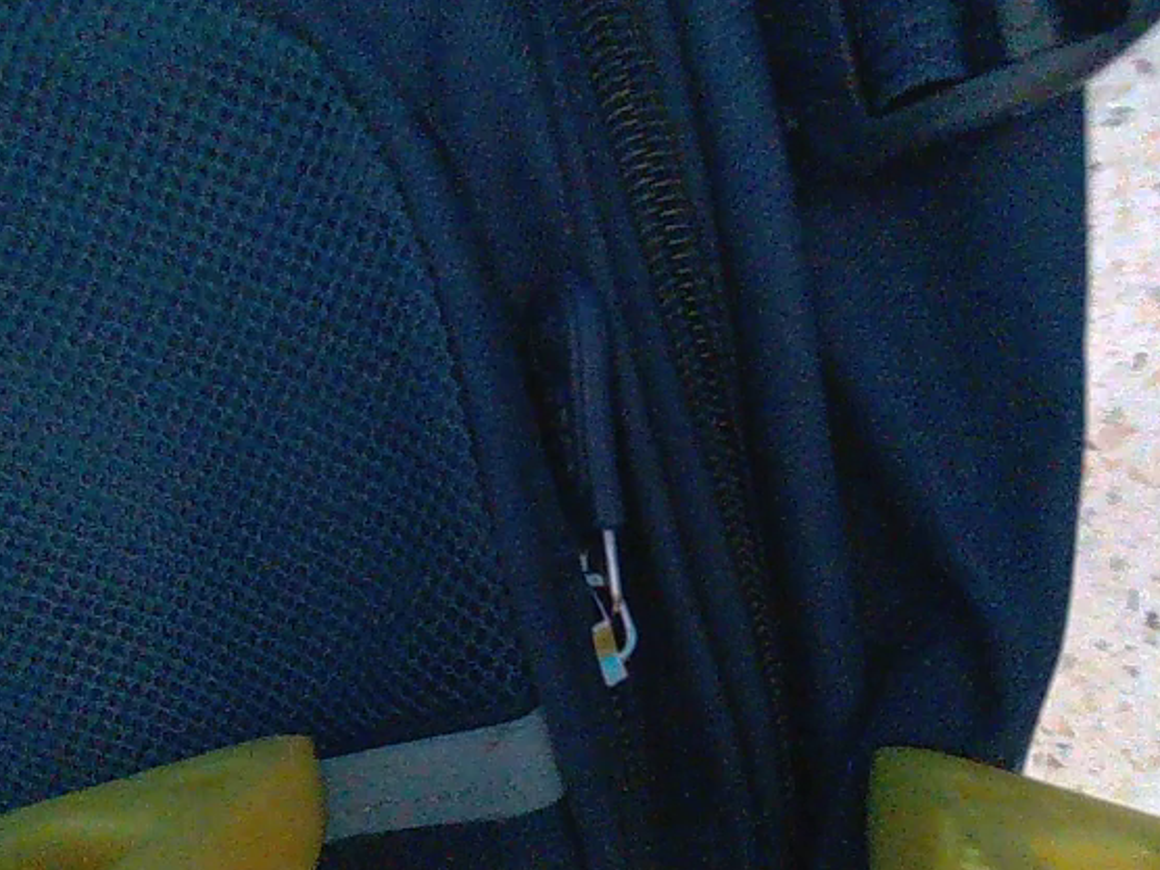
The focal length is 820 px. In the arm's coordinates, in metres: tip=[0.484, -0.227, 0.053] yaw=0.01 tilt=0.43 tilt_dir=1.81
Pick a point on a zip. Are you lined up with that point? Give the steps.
Zip: at (693, 313)
Where the gripper would land: (591, 787)
Gap right in the image: about 0.012 m
Gap up in the image: about 0.055 m
Image right, in the arm's axes = (cos(yaw), sin(yaw)) = (cos(0.01), sin(0.01)) = (1.000, 0.010)
Image up, in the arm's axes = (-sin(yaw), cos(yaw)) = (-0.010, 1.000)
Move = gap right * image right + gap up * image up = 0.012 * (1.000, 0.010) + 0.055 * (-0.010, 1.000) = (0.011, 0.055) m
Goal = tip + move = (0.484, -0.227) + (0.011, 0.055) = (0.495, -0.172) m
Length of the move = sqrt(0.011^2 + 0.055^2) = 0.056 m
Lined up (within 0.02 m)? 0.056 >= 0.02, so no
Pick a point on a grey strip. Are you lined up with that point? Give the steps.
Grey strip: at (489, 772)
Where the gripper would land: (591, 787)
Gap right in the image: about -0.010 m
Gap up in the image: about 0.004 m
Image right, in the arm's axes = (cos(yaw), sin(yaw)) = (cos(0.01), sin(0.01)) = (1.000, 0.010)
Image up, in the arm's axes = (-sin(yaw), cos(yaw)) = (-0.010, 1.000)
Move = gap right * image right + gap up * image up = -0.010 * (1.000, 0.010) + 0.004 * (-0.010, 1.000) = (-0.010, 0.004) m
Goal = tip + move = (0.484, -0.227) + (-0.010, 0.004) = (0.474, -0.223) m
Length of the move = sqrt((-0.010)^2 + 0.004^2) = 0.011 m
Lined up (within 0.02 m)? 0.011 < 0.02, so yes
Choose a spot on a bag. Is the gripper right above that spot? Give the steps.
Bag: at (535, 401)
Where the gripper would land: (591, 787)
Gap right in the image: about -0.006 m
Gap up in the image: about 0.044 m
Image right, in the arm's axes = (cos(yaw), sin(yaw)) = (cos(0.01), sin(0.01)) = (1.000, 0.010)
Image up, in the arm's axes = (-sin(yaw), cos(yaw)) = (-0.010, 1.000)
Move = gap right * image right + gap up * image up = -0.006 * (1.000, 0.010) + 0.044 * (-0.010, 1.000) = (-0.006, 0.044) m
Goal = tip + move = (0.484, -0.227) + (-0.006, 0.044) = (0.478, -0.183) m
Length of the move = sqrt((-0.006)^2 + 0.044^2) = 0.044 m
Lined up (within 0.02 m)? 0.044 >= 0.02, so no
